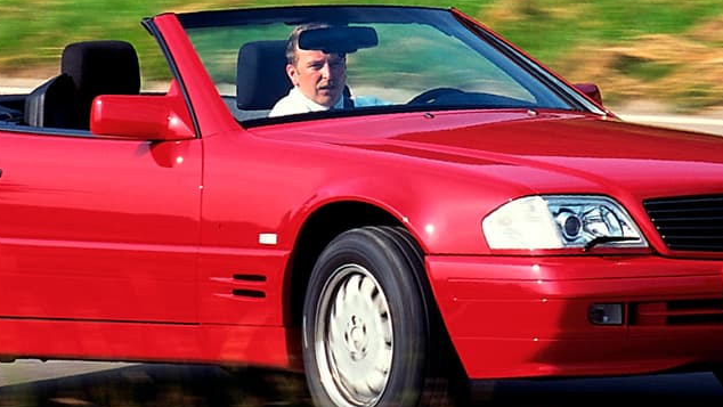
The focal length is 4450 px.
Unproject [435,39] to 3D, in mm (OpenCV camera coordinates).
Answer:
(260, -580, 15736)

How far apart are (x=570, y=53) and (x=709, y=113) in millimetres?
3372

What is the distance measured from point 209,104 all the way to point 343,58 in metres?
0.67

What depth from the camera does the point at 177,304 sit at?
1393cm

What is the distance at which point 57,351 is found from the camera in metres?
14.6

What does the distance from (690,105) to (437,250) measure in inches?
690

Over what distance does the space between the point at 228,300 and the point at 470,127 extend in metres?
1.03

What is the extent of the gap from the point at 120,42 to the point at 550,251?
3154 mm

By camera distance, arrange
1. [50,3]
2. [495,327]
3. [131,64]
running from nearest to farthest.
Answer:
[495,327]
[131,64]
[50,3]

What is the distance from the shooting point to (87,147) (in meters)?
14.4

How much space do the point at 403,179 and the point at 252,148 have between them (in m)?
0.91

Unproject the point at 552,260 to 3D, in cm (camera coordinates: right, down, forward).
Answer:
(54, 16, 1266)

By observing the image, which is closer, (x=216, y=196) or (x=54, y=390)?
(x=216, y=196)

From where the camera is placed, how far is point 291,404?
15.4 metres

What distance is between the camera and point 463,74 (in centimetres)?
1540

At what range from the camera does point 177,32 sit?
584 inches

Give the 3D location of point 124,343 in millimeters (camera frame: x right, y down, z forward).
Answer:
(-757, 449, 14244)

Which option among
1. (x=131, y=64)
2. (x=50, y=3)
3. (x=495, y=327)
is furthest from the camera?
(x=50, y=3)

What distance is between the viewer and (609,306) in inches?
500

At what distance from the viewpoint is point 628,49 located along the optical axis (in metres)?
32.9

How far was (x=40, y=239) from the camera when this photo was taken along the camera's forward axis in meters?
14.4

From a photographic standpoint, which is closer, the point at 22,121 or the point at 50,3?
the point at 22,121
